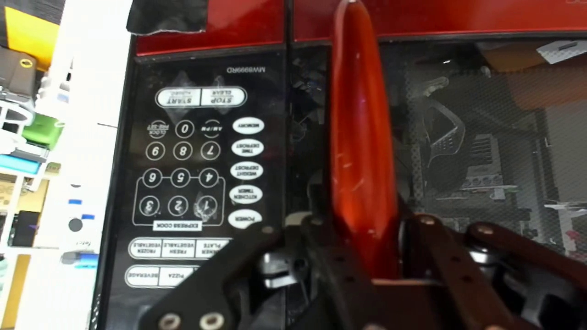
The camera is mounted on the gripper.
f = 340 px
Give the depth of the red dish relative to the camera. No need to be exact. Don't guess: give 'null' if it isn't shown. null
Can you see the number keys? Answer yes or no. yes
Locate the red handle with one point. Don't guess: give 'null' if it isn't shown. (362, 146)
